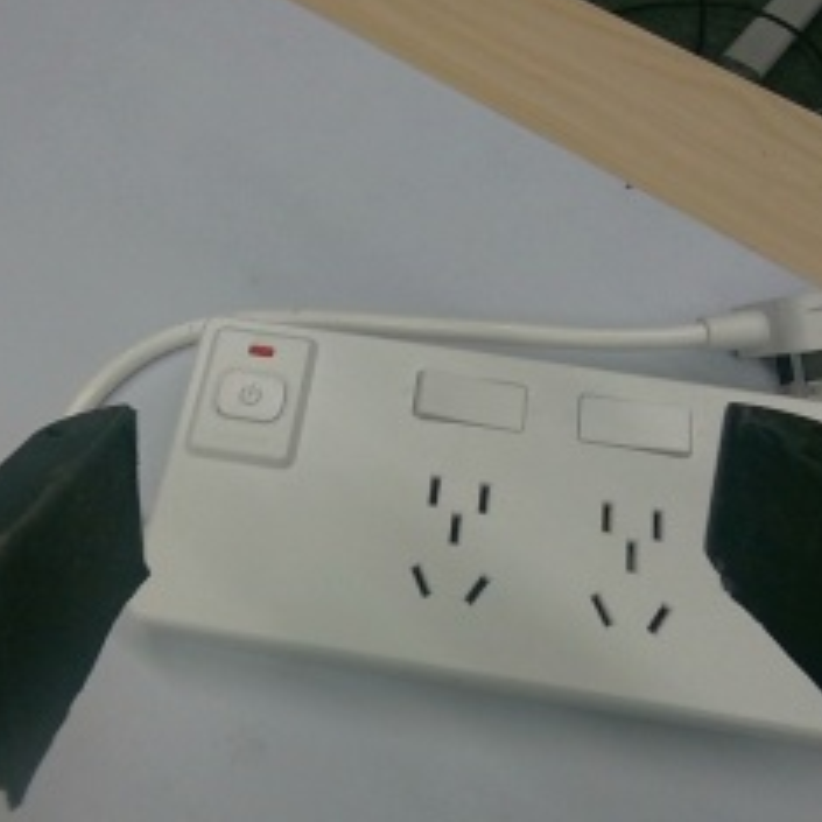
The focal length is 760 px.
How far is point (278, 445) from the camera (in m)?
0.198
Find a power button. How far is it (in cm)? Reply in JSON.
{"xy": [250, 393], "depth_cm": 20.4}
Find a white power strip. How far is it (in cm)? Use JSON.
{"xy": [431, 515], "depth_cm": 19.1}
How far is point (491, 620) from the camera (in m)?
0.180
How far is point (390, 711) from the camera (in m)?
0.194
